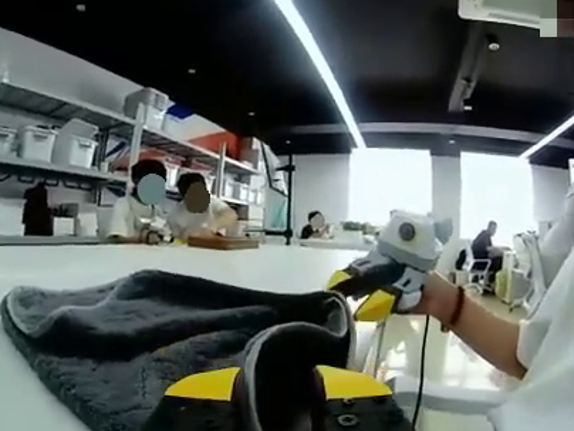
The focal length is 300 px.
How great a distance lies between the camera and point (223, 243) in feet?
4.711

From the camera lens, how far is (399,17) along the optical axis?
233.5 centimetres

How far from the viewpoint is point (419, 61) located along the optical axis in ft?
10.018

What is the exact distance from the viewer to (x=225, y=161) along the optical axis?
407.9 centimetres

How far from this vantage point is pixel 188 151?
3594mm

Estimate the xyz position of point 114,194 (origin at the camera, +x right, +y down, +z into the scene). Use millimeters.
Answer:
(-1916, -268, 2965)

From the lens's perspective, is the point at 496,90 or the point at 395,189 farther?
the point at 395,189

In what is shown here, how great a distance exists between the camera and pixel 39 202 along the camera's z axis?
193.3 centimetres

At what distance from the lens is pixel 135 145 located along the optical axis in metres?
2.555

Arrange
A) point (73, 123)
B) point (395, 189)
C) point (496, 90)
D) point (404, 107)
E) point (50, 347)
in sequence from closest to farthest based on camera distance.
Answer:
point (50, 347)
point (73, 123)
point (496, 90)
point (404, 107)
point (395, 189)

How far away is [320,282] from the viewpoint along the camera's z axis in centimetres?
65.3

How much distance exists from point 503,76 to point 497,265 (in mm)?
2831

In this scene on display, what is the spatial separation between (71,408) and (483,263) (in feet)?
16.969

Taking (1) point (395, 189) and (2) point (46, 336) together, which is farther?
(1) point (395, 189)

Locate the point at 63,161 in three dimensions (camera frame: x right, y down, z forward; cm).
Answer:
(-178.5, -47.4, 190.9)

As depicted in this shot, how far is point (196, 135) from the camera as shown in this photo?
4326mm

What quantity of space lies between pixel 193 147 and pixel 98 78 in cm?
147.2

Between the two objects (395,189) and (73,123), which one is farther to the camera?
(395,189)

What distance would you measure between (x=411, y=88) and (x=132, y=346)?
14.523 ft

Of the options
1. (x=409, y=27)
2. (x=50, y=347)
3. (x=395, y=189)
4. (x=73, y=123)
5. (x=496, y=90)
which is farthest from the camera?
(x=395, y=189)

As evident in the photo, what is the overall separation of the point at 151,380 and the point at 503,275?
14.998 ft

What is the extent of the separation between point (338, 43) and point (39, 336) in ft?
11.361

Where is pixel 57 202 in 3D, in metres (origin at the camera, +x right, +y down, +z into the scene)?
(-2.250, -0.173, 2.340)
